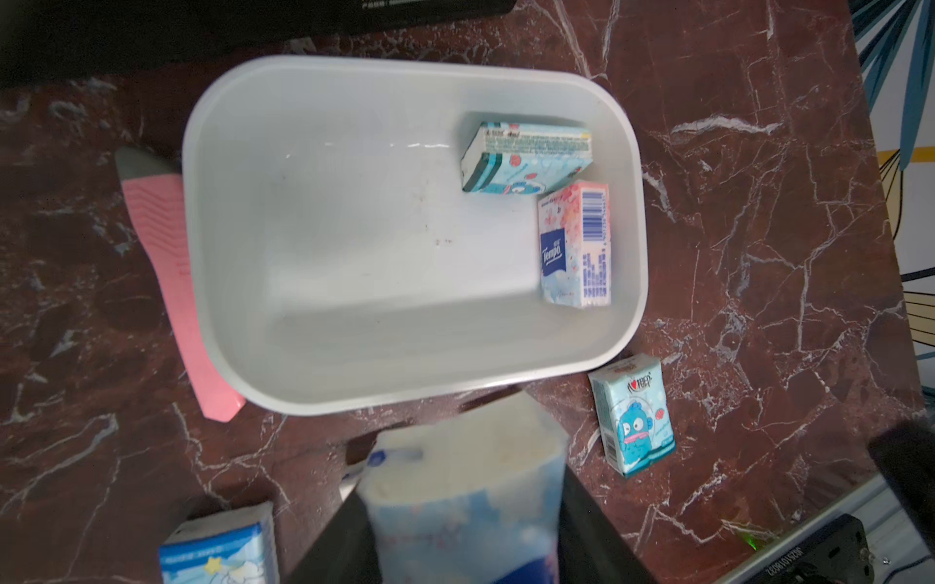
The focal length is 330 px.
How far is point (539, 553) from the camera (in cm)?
7.6
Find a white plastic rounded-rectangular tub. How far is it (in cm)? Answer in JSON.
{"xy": [368, 297], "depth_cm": 22.5}
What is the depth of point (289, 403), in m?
0.157
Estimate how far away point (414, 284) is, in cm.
23.2
